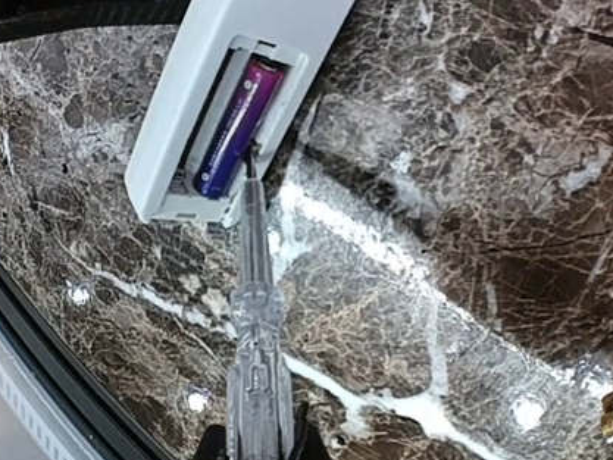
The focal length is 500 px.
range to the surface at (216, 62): 11.6 cm
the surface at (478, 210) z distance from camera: 12.5 cm
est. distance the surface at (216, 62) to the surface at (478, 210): 7.6 cm
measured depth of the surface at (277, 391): 9.3 cm
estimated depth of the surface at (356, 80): 13.4 cm
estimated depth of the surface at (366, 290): 14.7 cm
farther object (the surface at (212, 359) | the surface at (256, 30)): the surface at (212, 359)
